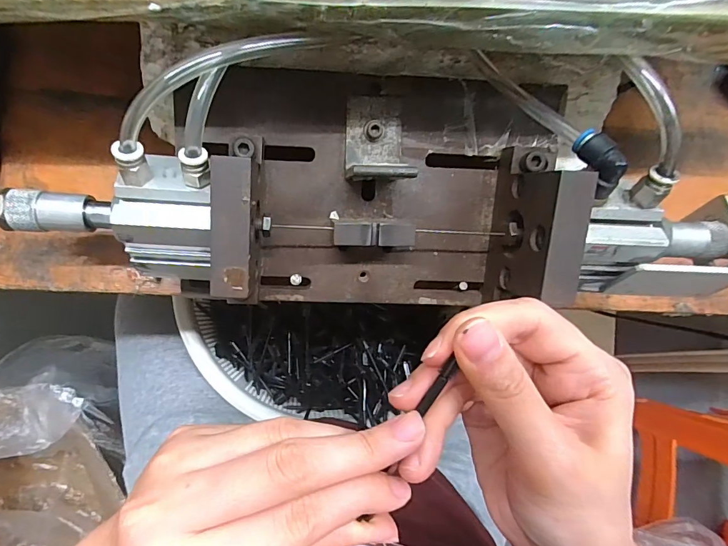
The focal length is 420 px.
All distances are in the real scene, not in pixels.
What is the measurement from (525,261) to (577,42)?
4.34 inches

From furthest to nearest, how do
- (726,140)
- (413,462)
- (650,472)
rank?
1. (650,472)
2. (726,140)
3. (413,462)

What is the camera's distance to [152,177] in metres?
0.21

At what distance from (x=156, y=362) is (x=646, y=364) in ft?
3.93

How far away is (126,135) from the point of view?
7.42 inches

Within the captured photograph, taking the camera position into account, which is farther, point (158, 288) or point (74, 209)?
point (158, 288)

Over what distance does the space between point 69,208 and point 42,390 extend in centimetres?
44.1

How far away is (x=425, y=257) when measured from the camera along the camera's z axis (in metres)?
0.29

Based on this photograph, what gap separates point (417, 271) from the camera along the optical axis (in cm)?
29.5

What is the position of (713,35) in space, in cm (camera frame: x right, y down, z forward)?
(16.5, -11.3, 22.2)

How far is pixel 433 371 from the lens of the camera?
0.519 ft

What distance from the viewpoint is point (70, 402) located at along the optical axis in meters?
0.51

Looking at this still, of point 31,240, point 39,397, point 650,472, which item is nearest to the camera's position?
point 31,240

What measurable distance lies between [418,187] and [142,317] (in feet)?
1.25

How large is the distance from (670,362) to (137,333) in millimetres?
1193

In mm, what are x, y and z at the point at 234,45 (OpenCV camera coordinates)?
(-62, -107, 195)

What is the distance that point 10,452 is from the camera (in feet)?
1.77

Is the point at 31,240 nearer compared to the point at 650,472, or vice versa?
the point at 31,240

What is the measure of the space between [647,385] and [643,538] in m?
0.65

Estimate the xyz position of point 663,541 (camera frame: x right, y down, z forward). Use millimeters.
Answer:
(444, 405, 653)

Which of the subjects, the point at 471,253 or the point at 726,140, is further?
the point at 726,140

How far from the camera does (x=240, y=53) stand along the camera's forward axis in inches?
7.80

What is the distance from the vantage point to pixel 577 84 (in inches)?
11.98
